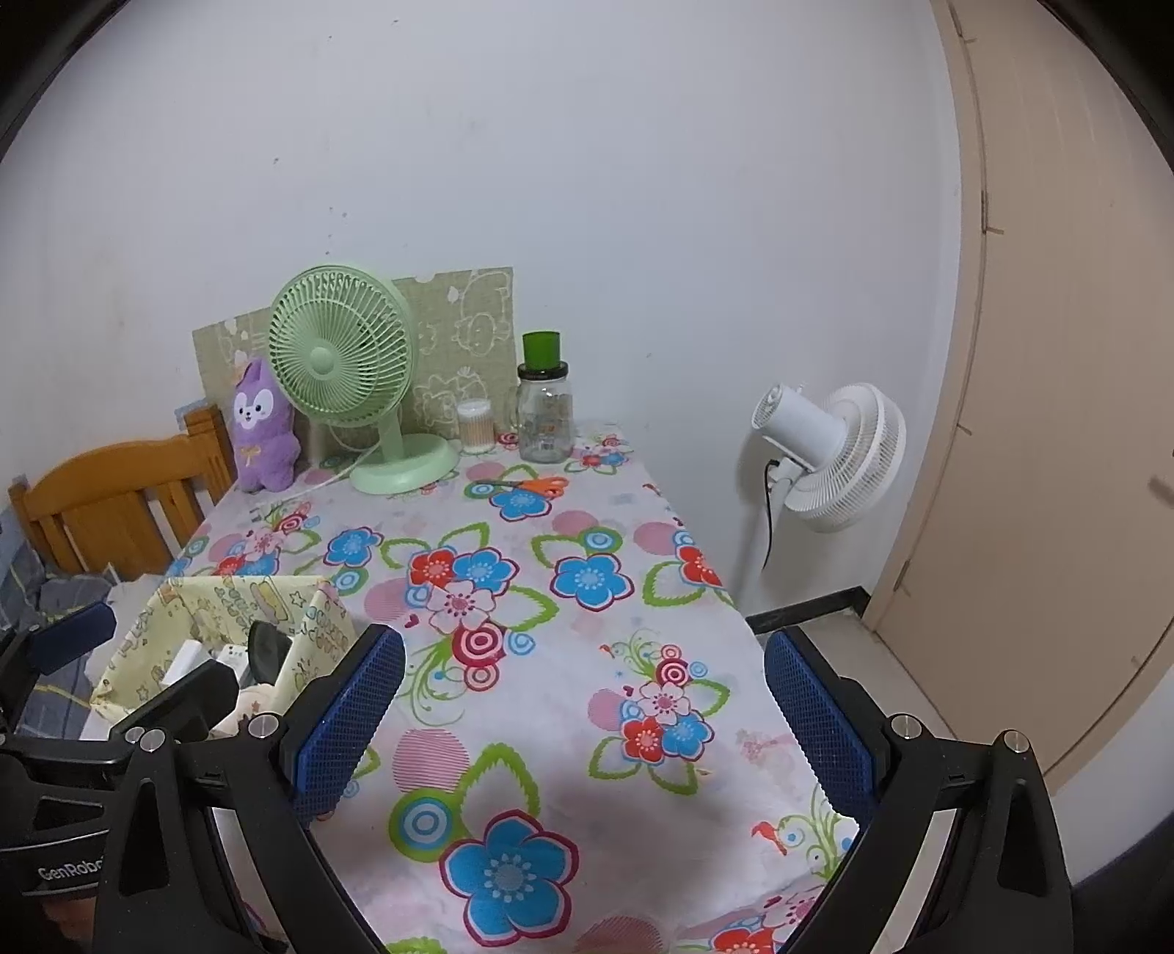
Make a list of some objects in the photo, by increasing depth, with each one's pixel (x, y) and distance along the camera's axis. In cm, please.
green desk fan: [342, 342], 44.2 cm
purple plush toy: [266, 448], 58.4 cm
orange-handled scissors: [551, 487], 60.1 cm
glass jar: [544, 420], 63.1 cm
white standing fan: [841, 456], 67.0 cm
cotton swab container: [476, 431], 68.7 cm

